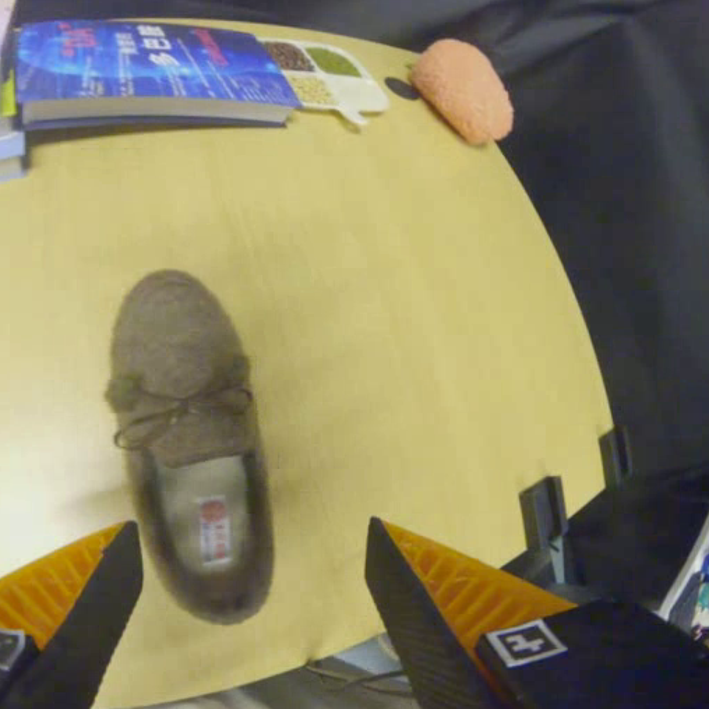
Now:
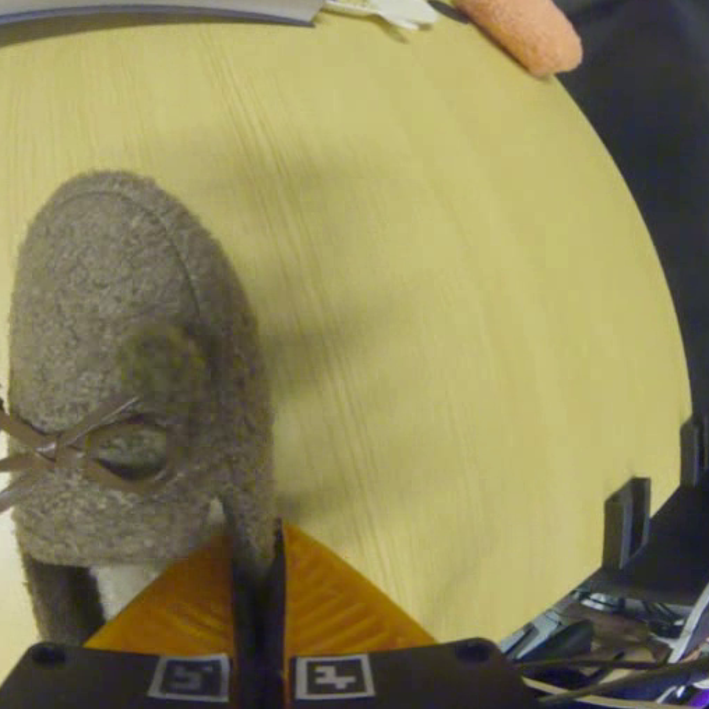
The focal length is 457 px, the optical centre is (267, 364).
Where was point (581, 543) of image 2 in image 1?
[499, 529]
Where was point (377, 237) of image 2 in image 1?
[324, 297]
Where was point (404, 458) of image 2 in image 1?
[341, 446]
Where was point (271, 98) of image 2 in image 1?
[253, 193]
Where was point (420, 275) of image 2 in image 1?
[354, 322]
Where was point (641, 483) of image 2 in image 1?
[553, 481]
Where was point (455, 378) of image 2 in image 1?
[379, 393]
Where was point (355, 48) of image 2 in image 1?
[318, 141]
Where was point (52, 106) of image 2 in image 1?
[100, 196]
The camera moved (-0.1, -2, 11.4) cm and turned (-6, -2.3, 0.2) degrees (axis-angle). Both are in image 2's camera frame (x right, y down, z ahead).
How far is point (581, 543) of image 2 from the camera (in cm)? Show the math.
Same point in image 1: (499, 529)
Lens distortion: too large to triangulate
Depth ~ 26.0 cm
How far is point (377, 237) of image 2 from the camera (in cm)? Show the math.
Same point in image 1: (324, 297)
Lens distortion: too large to triangulate
Depth ~ 23.5 cm
